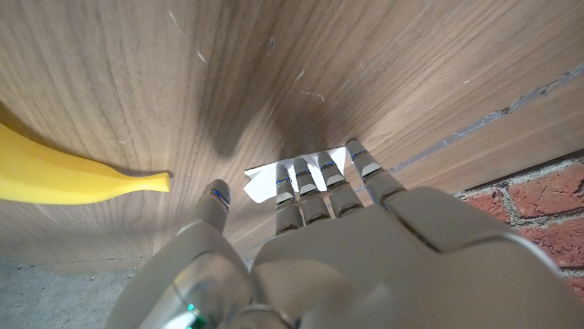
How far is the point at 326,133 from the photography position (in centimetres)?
12.7

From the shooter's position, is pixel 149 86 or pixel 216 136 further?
pixel 216 136

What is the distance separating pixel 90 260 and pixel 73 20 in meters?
0.361

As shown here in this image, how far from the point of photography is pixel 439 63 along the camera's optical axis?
0.310ft

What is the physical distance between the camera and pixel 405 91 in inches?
4.18

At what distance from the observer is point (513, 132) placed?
0.158 meters

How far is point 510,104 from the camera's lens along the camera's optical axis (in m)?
0.128

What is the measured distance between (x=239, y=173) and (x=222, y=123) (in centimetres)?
5.1

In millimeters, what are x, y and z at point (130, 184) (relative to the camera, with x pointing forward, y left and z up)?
(126, 98, -8)

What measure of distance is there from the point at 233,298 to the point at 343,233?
36 mm

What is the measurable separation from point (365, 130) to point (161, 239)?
271mm

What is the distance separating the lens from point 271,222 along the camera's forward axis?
263 millimetres

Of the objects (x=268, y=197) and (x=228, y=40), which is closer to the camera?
(x=228, y=40)

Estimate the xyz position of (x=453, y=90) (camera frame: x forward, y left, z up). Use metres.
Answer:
(0.112, -0.091, 0.040)

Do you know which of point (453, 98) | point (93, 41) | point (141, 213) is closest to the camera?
point (93, 41)

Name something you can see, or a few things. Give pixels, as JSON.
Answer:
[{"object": "white sheet", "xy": [294, 172]}]

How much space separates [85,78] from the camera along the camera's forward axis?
76 mm

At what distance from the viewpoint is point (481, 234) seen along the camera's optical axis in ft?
0.166
